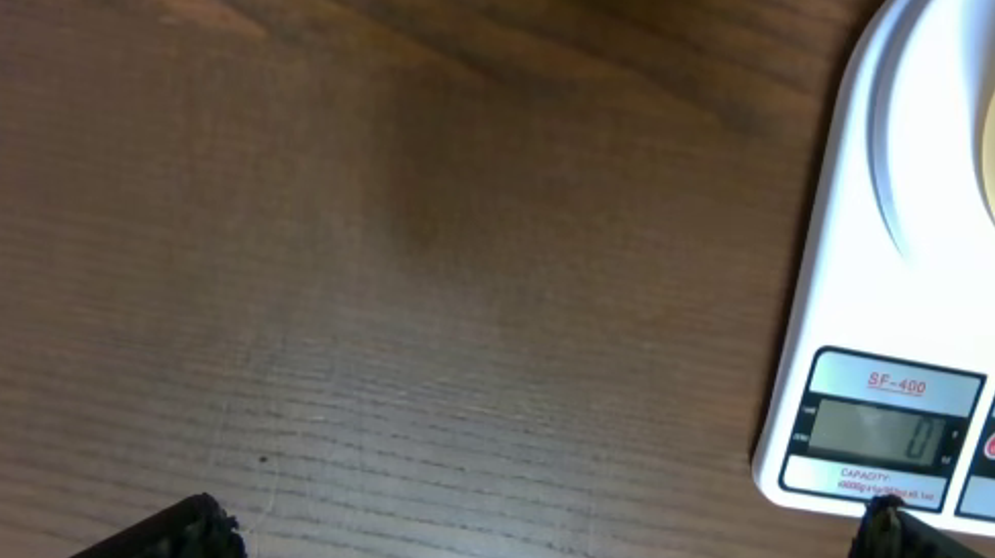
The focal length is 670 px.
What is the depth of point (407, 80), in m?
0.226
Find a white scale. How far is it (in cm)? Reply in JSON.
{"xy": [973, 391], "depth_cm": 23.9}
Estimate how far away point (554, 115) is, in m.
0.233
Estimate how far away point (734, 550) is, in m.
0.255
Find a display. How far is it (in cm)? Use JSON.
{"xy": [869, 432], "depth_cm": 23.8}
